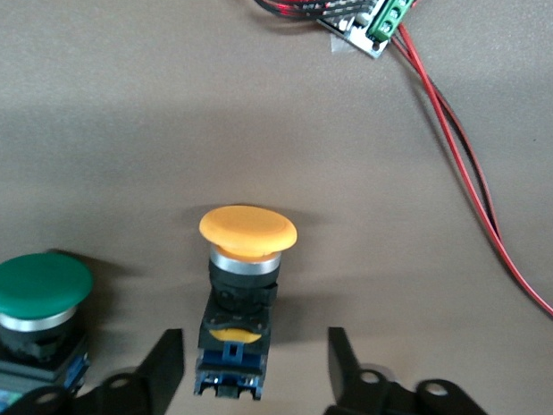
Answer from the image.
Operator: Which of the spot at pixel (283, 15) and the spot at pixel (120, 400) is the camera farther from?
Robot: spot at pixel (283, 15)
Operator: Could you tell me how far apart the spot at pixel (120, 400) and the spot at pixel (59, 124) really are, in centimeters?
Robot: 11.1
Operator: What distance is the spot at pixel (531, 10) from the camera at, in centimeters?
Robot: 13.5
Operator: How far is the spot at pixel (59, 124) from me, looking through this camera, in centimeters?
Robot: 14.4
